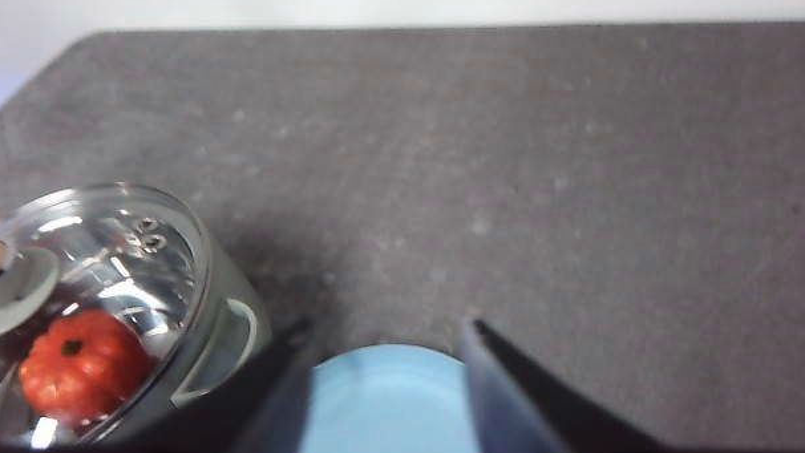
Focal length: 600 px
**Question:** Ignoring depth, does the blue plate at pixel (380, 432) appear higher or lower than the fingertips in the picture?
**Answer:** lower

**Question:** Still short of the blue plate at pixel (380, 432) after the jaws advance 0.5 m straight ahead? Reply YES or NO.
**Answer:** NO

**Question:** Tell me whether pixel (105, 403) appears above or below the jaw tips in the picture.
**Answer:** below

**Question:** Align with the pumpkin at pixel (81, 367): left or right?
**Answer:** left

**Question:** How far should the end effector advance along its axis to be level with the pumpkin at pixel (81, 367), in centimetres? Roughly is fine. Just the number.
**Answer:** 22

